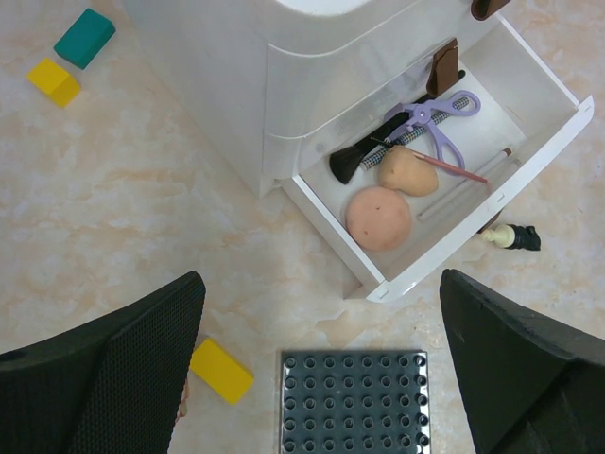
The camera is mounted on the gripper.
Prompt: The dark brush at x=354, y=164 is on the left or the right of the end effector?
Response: Easy: right.

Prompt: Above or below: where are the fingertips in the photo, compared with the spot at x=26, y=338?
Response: In the photo, the fingertips are above the spot at x=26, y=338.

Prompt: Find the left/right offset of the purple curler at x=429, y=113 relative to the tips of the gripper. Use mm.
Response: About 99 mm to the right.

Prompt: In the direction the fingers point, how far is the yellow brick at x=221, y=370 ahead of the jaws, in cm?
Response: Something like 3.6 cm.

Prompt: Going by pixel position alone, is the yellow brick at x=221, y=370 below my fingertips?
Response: Yes.

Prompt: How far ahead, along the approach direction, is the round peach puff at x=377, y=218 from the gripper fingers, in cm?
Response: The round peach puff at x=377, y=218: 15.4 cm.

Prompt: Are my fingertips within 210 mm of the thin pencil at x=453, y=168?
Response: No.

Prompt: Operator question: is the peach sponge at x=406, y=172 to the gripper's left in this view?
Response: No.

